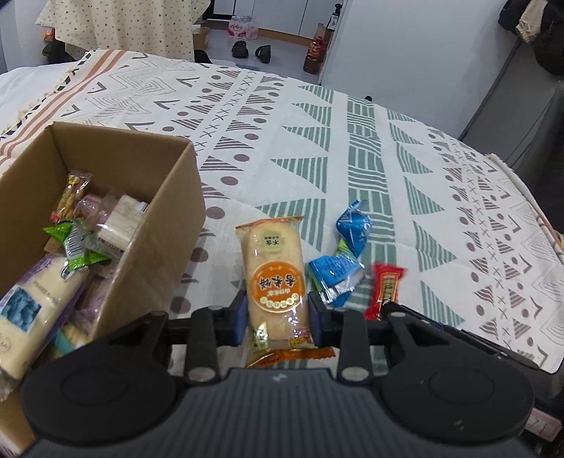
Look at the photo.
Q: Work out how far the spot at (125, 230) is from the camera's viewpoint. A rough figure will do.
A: approx. 7 inches
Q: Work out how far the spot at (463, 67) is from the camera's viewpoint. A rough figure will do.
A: approx. 37 inches
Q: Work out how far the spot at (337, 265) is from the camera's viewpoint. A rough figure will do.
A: approx. 8 inches
